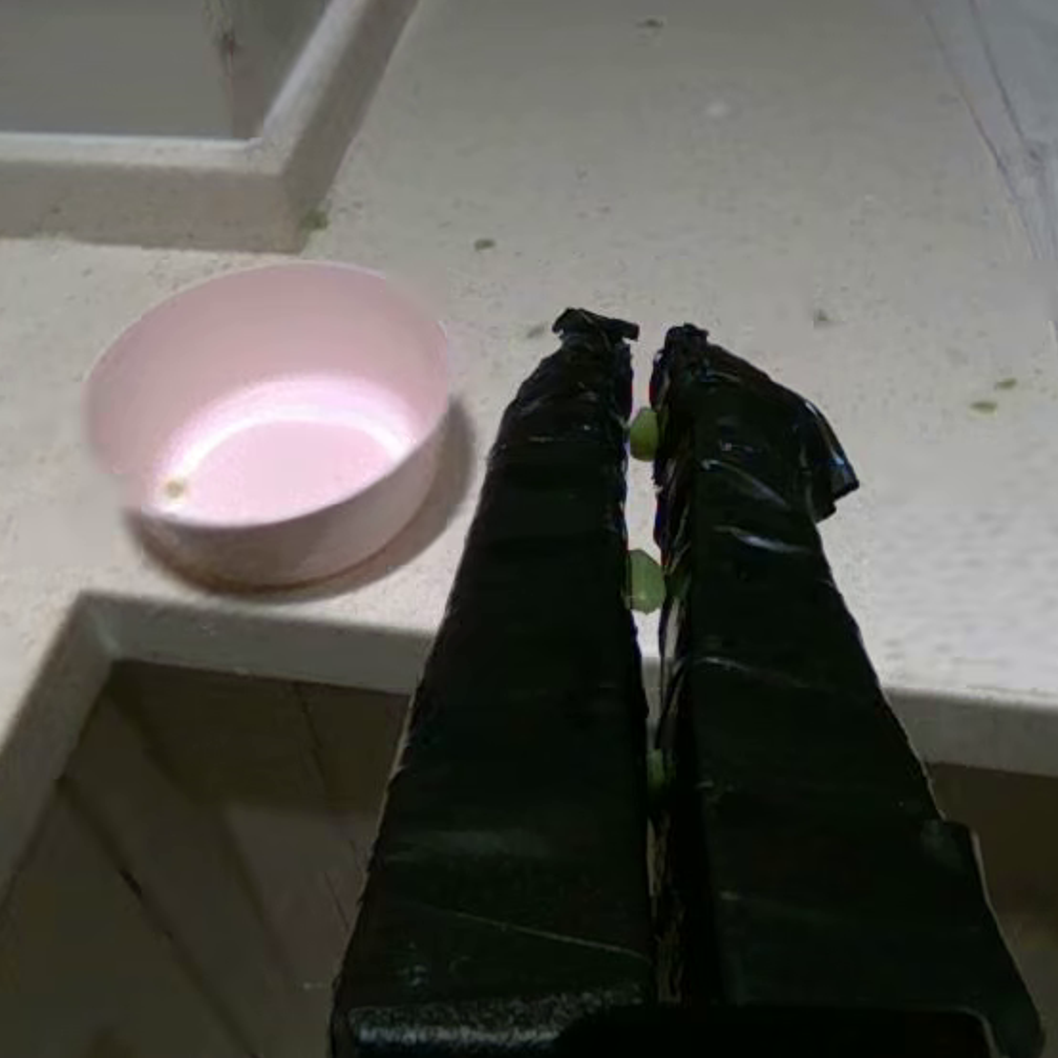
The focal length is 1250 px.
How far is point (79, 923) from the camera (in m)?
0.440
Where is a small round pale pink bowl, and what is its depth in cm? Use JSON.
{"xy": [266, 394], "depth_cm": 45.7}
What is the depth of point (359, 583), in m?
0.397
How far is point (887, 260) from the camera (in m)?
0.491
